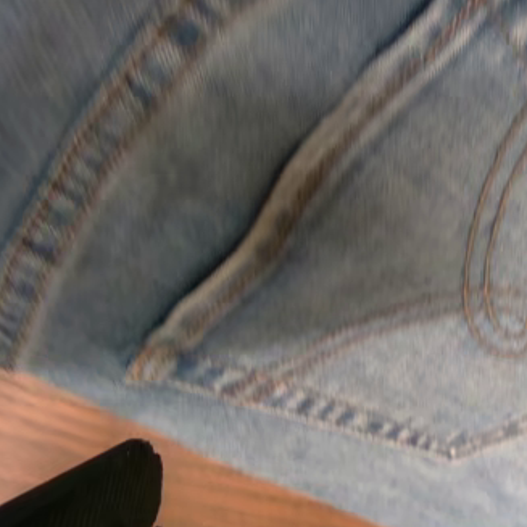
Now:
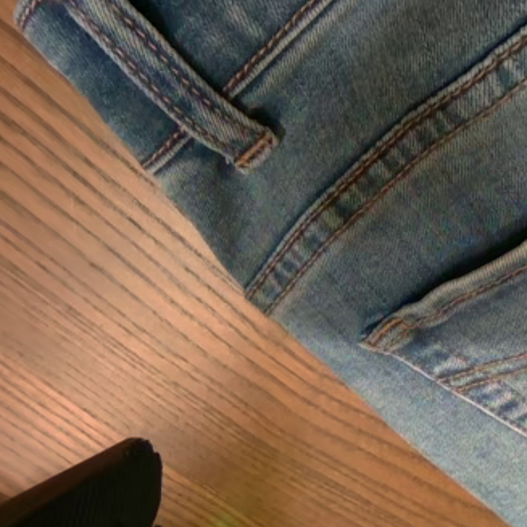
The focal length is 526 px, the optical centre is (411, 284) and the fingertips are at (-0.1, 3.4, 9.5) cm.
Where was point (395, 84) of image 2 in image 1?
[38, 111]
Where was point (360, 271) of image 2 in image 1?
[93, 307]
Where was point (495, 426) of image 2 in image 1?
[300, 426]
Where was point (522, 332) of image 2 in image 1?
[291, 332]
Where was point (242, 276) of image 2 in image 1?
out of view
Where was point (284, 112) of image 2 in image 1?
out of view
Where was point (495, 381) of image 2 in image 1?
[282, 383]
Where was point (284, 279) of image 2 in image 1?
[11, 331]
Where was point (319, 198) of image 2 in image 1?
[9, 241]
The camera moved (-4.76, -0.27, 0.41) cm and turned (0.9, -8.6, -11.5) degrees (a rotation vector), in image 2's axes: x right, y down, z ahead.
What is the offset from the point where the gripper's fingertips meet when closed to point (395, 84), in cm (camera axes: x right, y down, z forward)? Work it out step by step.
In image 1: (38, 111)
Lens distortion: small
Without the rotation = (38, 111) rotated by (-0.9, 8.6, 11.5) degrees = (183, 77)
Shift in x = 183 - 395 = -212 px
Pixels from centre = 183 - 411 = -228 px
Depth = (focal length * move right - pixels from centre * move ahead) / shift = (526 * (-4.76) - (-228) * 0.41) / (-212) = (-2503.76 - (-93.48)) / (-212) = -2410.28 / (-212) = 11.4 cm
Right of the camera = (x - centre x) * depth / focal length = (395 - 411) * 11.4 / 526 = -0.3 cm
Down from the camera = (y - centre y) * depth / focal length = (84 - 284) * 11.4 / 526 = -4.3 cm
From the fingertips = (right, down, depth) - fingertips = (-0.3, -4.3, 11.4) - (-0.1, 3.4, 9.5) = (-0.2, -7.7, 1.9) cm
Would closing now pinch that exact spot? no
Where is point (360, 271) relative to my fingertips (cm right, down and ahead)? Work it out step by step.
In image 1: (93, 307)
Lens distortion: small
Without the rotation = (93, 307) rotated by (-0.9, 8.6, 11.5) degrees = (193, 262)
Shift in x = 193 - 360 = -167 px
Pixels from centre = 193 - 411 = -218 px
Depth = (focal length * move right - pixels from centre * move ahead) / shift = (526 * (-4.76) - (-218) * 0.41) / (-167) = (-2503.76 - (-89.38)) / (-167) = -2414.38 / (-167) = 14.5 cm
Right of the camera = (x - centre x) * depth / focal length = (360 - 411) * 14.5 / 526 = -1.4 cm
Down from the camera = (y - centre y) * depth / focal length = (271 - 284) * 14.5 / 526 = -0.4 cm
From the fingertips = (right, down, depth) - fingertips = (-1.4, -0.4, 14.5) - (-0.1, 3.4, 9.5) = (-1.3, -3.8, 5.0) cm
Would closing now pinch that exact spot? no
